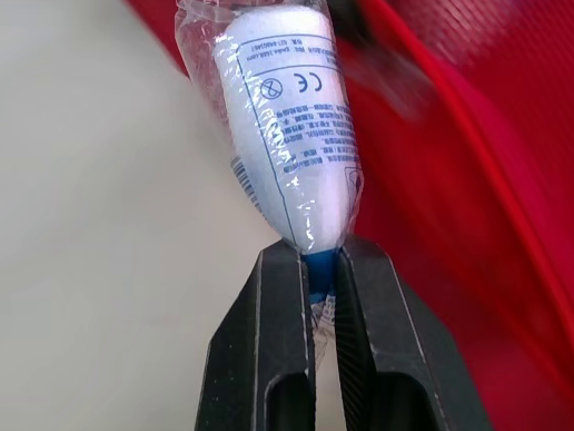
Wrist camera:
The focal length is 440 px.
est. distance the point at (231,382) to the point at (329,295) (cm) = 3.7
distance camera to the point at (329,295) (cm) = 9.1
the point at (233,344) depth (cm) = 6.3
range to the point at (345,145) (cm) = 9.8
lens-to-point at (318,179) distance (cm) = 9.1
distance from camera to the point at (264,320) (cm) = 6.6
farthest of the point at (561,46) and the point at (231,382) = point at (561,46)
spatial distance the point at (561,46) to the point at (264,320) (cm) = 14.5
